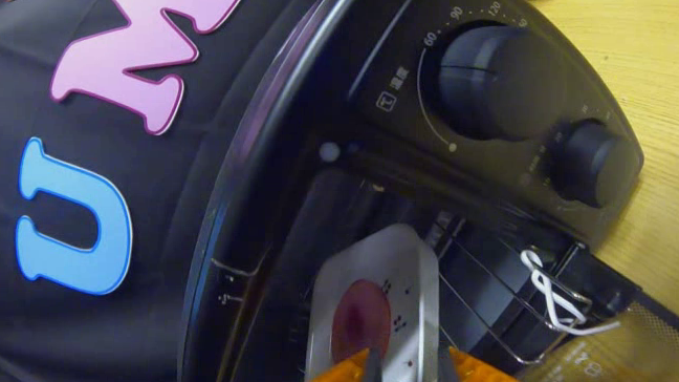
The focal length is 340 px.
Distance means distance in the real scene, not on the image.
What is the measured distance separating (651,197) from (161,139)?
0.690 m

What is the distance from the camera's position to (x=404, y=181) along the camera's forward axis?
0.322 feet

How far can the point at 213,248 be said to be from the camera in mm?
93

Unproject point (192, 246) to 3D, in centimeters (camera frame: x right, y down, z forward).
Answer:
(-30.7, 12.1, 65.4)

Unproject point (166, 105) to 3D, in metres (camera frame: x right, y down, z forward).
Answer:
(-0.329, -0.182, 0.564)

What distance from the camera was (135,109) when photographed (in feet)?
1.798

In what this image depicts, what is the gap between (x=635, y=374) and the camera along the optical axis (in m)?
0.103

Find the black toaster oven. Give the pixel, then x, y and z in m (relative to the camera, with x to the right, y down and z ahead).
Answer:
(369,20), at (0.005, -0.048, 0.075)

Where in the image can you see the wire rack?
(495, 316)

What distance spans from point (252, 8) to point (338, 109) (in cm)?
61.6

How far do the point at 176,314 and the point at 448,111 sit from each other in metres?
0.797

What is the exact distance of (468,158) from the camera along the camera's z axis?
96 millimetres

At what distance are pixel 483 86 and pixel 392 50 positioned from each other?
0.081 feet

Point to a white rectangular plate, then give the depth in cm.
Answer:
(399, 273), 18.4 cm

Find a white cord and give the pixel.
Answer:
(556,300)

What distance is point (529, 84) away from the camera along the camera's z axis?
7.7 centimetres

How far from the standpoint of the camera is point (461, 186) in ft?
0.333

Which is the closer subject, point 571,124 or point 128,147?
point 571,124

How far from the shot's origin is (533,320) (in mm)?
134

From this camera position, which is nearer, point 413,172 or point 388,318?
point 413,172
